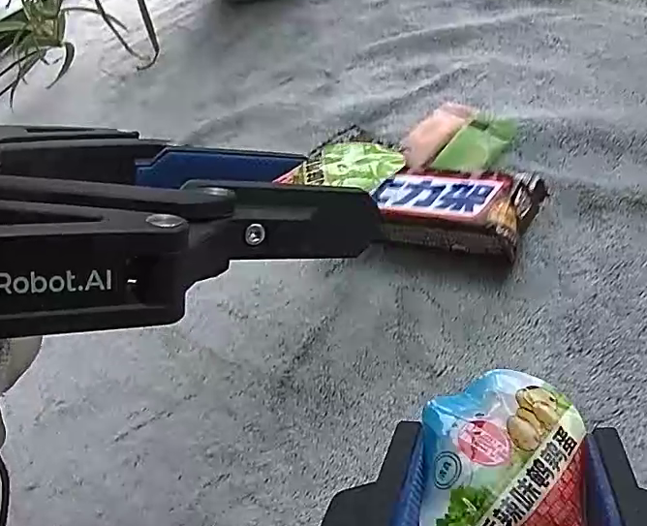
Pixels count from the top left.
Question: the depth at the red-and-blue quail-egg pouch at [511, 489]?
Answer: The depth is 10 cm.

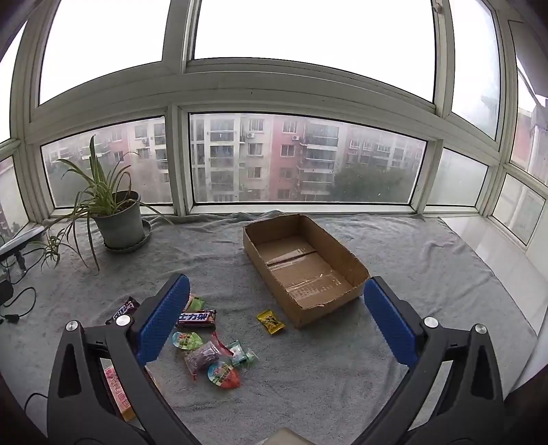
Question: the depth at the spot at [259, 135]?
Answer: The depth is 57 cm.

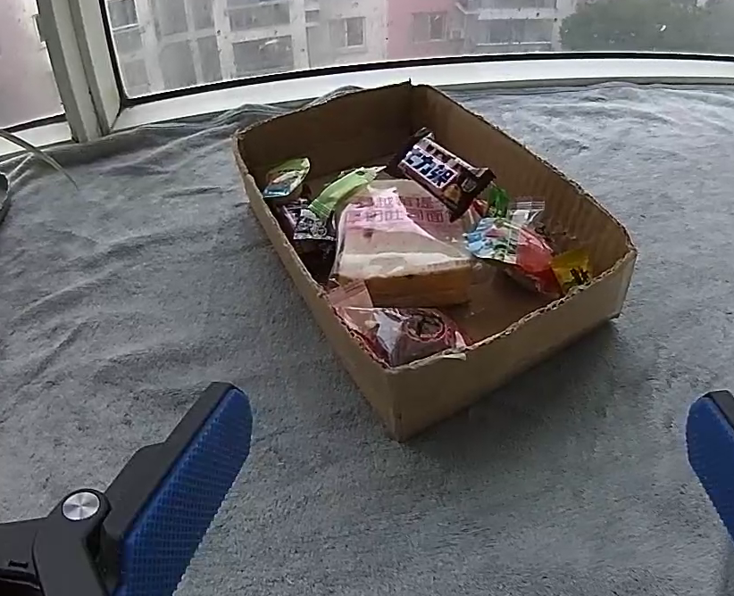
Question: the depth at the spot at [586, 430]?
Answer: The depth is 27 cm.

